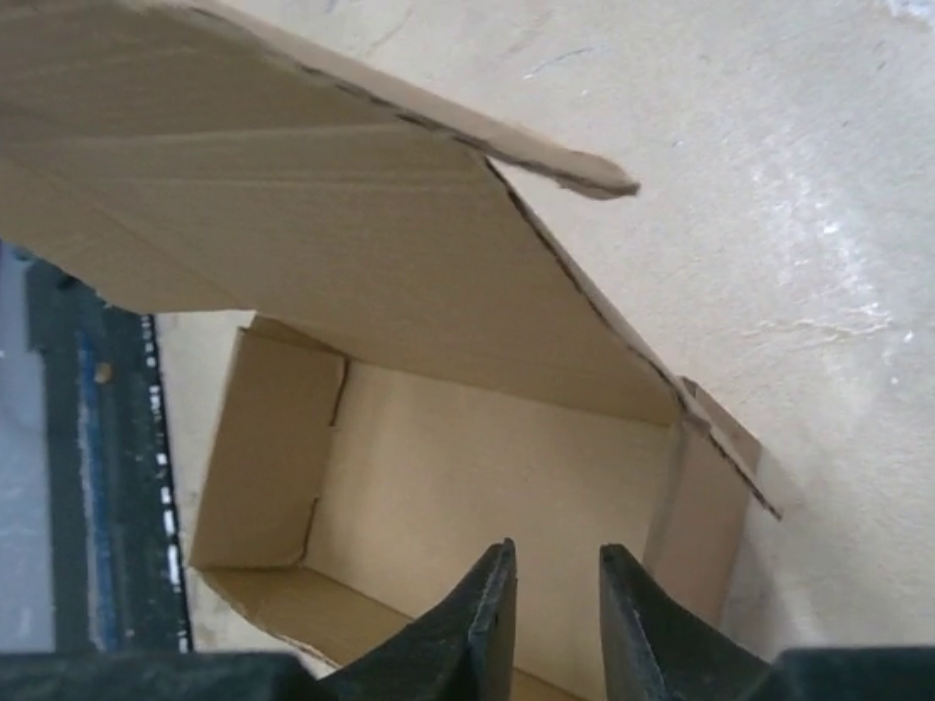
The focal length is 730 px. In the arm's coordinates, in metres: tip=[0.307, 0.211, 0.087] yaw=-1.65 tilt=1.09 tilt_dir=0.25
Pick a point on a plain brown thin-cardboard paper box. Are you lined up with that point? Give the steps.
Plain brown thin-cardboard paper box: pixel (229, 172)
Where the gripper would land if it went straight down: (697, 545)
Error right in the image ≈ -0.028 m
Error up in the image ≈ 0.061 m
Image right, in the arm's axes = (cos(yaw), sin(yaw)) = (cos(-1.65), sin(-1.65)) = (-0.079, -0.997)
Image up, in the arm's axes = (-sin(yaw), cos(yaw)) = (0.997, -0.079)
Move = error right * image right + error up * image up = -0.028 * (-0.079, -0.997) + 0.061 * (0.997, -0.079) = (0.063, 0.023) m
Goal = tip + move = (0.307, 0.211) + (0.063, 0.023) = (0.370, 0.234) m
Length of the move = sqrt(0.063^2 + 0.023^2) = 0.067 m
Lined up (within 0.02 m)? 0.067 >= 0.02, so no
